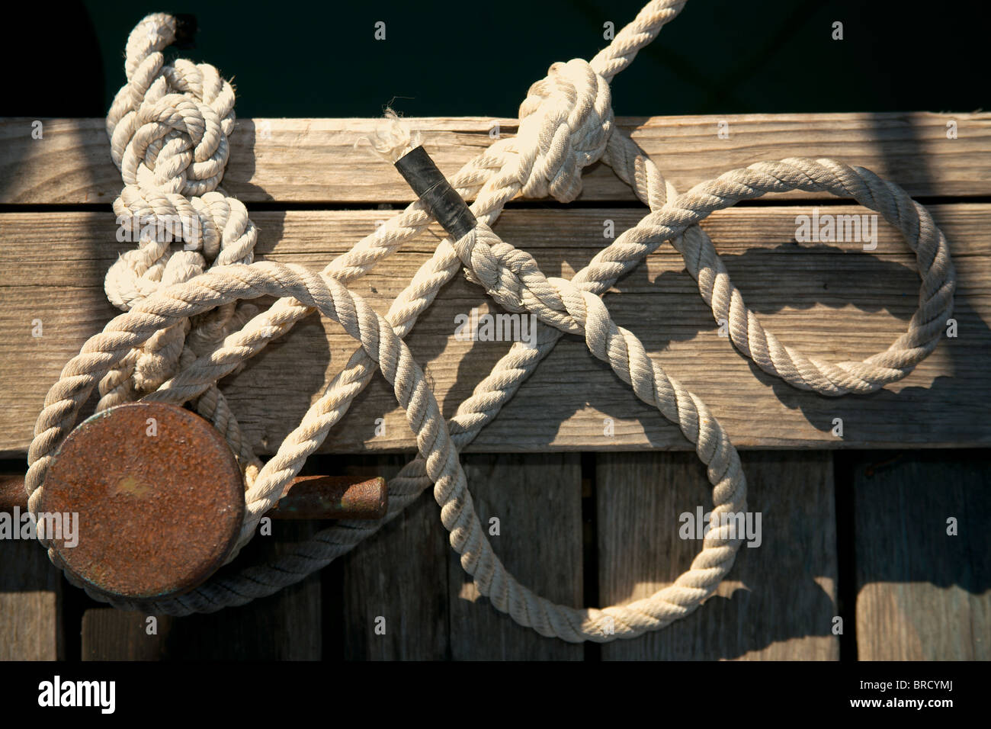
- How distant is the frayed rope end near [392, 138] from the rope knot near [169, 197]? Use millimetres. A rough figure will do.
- 186 millimeters
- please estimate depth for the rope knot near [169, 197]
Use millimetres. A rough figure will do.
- 644 millimeters
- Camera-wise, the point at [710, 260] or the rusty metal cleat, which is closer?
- the rusty metal cleat
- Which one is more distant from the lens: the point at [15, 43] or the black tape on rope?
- the point at [15, 43]
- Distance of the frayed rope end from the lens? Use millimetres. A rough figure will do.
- 627 millimeters
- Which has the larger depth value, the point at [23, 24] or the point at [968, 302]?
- the point at [23, 24]
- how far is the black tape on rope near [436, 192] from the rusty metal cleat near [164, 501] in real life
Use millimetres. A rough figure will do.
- 307 millimeters
